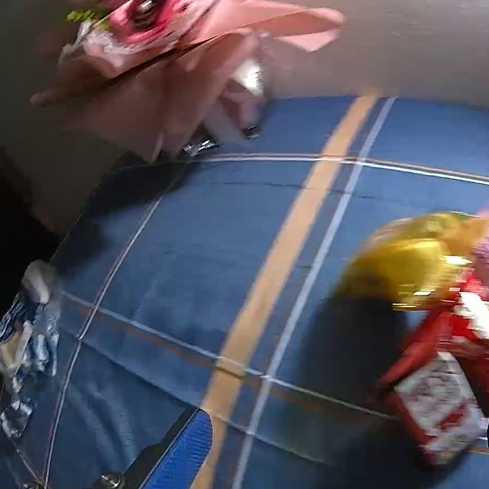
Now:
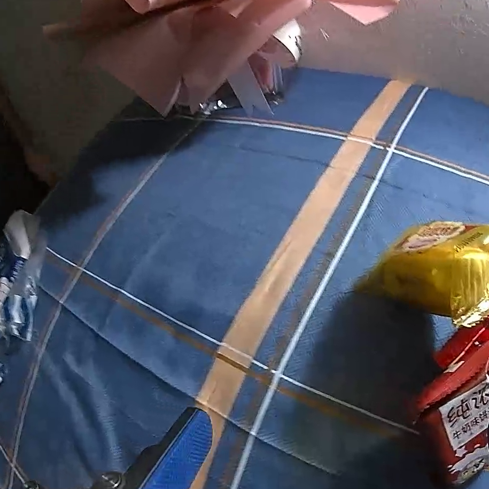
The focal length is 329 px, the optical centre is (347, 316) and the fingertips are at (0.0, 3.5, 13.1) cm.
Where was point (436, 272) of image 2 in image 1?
[386, 265]
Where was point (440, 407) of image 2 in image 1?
[396, 386]
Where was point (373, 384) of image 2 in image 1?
[354, 378]
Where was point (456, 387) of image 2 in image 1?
[413, 366]
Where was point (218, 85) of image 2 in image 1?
[193, 129]
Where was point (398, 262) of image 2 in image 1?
[360, 263]
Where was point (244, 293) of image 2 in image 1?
[235, 311]
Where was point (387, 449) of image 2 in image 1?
[372, 437]
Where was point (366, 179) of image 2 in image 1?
[338, 194]
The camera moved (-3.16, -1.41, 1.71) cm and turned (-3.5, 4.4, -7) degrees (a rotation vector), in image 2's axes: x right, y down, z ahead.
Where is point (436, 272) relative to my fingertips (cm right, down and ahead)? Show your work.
In image 1: (386, 265)
Lens distortion: small
Without the rotation = (386, 265) rotated by (3.5, -4.4, 7) degrees = (368, 248)
Disparity in x = 368 - 436 = -68 px
Pixels from centre = 368 - 347 = 21 px
Depth = (focal length * move right - pixels from centre * move ahead) / disparity = (329 * (-3.16) - 21 * 1.71) / (-68) = (-1039.64 - 35.91) / (-68) = -1075.55 / (-68) = 15.8 cm
Right of the camera ~ 4.5 cm
Down from the camera ~ -2.2 cm
Offset = (right, down, depth) - fingertips = (4.5, -2.2, 15.8) - (0.0, 3.5, 13.1) = (4.5, -5.7, 2.7) cm
If I closed now, would that point be between the fingertips? no
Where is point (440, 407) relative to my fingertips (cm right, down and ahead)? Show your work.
In image 1: (396, 386)
Lens distortion: small
Without the rotation = (396, 386) rotated by (3.5, -4.4, 7) degrees = (363, 369)
Disparity in x = 363 - 440 = -77 px
Pixels from centre = 363 - 347 = 16 px
Depth = (focal length * move right - pixels from centre * move ahead) / disparity = (329 * (-3.16) - 16 * 1.71) / (-77) = (-1039.64 - 27.36) / (-77) = -1067 / (-77) = 13.9 cm
Right of the camera ~ 4.1 cm
Down from the camera ~ 4.1 cm
Offset = (right, down, depth) - fingertips = (4.1, 4.1, 13.9) - (0.0, 3.5, 13.1) = (4.1, 0.6, 0.8) cm
If I closed now, would that point be between the fingertips? maybe
